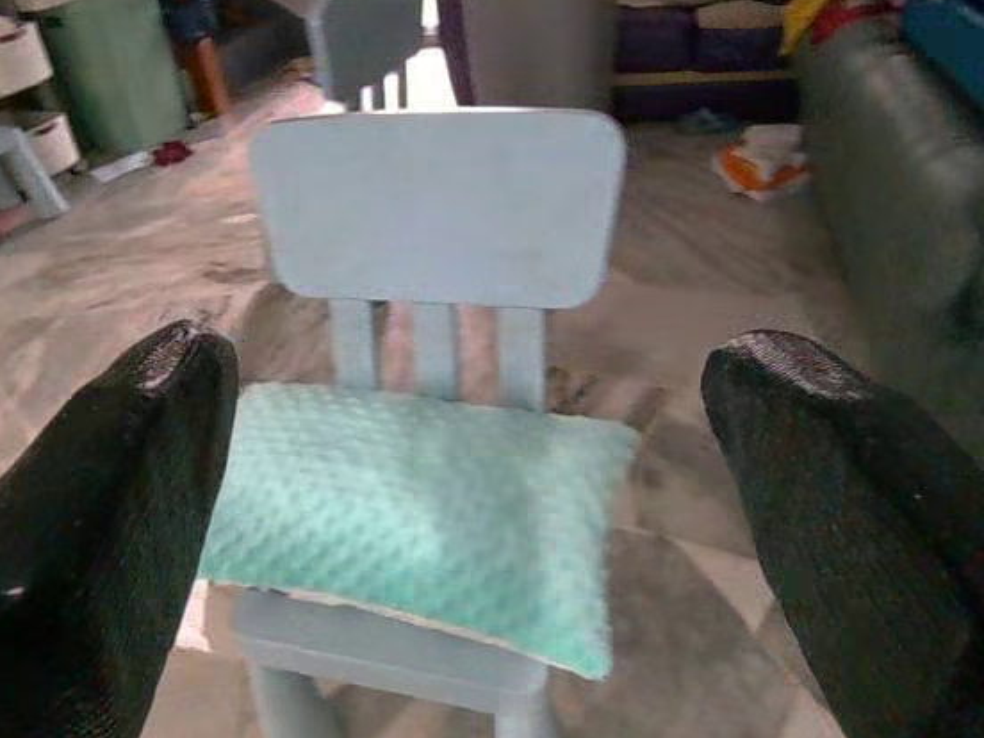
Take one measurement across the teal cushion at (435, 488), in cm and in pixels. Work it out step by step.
Real span: about 20.9 cm
Opposite edges: (404, 618), (456, 403)
Apparent span = sqrt((456 - 404)^2 + (618 - 403)^2) = 221 px
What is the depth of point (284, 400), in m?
0.764
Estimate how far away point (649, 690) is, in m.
0.837
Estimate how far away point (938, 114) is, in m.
0.976
